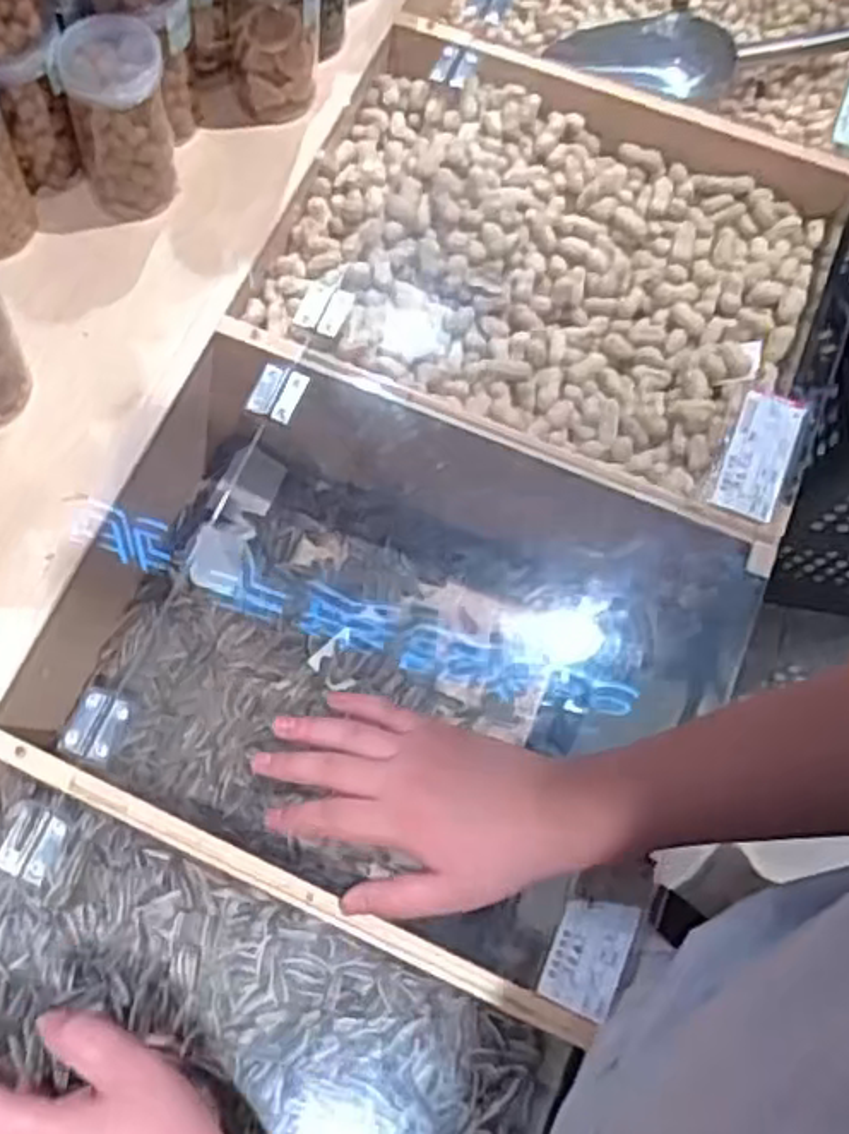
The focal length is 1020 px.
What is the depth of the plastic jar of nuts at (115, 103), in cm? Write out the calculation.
Edges: (102, 14), (131, 220)
True size: about 14.7 cm
Size in pixels = sqrt((131 - 102)^2 + (220 - 14)^2) = 208 px
Depth = focal length * true size / size in pixels = 1020 * 14.7 / 208 = 72.1 cm
